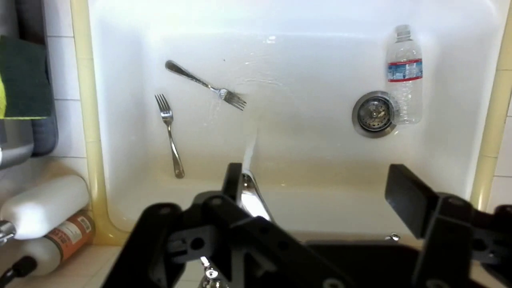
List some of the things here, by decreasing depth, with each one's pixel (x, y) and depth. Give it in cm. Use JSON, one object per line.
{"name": "metal fork", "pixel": [166, 114], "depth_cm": 70.3}
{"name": "metal fork", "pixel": [230, 97], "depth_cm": 69.2}
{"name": "white sink", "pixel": [184, 87], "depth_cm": 69.1}
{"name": "metal sink drain", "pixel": [372, 114], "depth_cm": 68.6}
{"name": "clear plastic bottle", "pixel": [404, 59], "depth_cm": 61.1}
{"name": "bottle with orange label", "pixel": [49, 251], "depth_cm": 48.0}
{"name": "green sponge", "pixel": [25, 93], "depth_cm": 46.5}
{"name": "white soap bottle", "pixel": [32, 213], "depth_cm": 45.4}

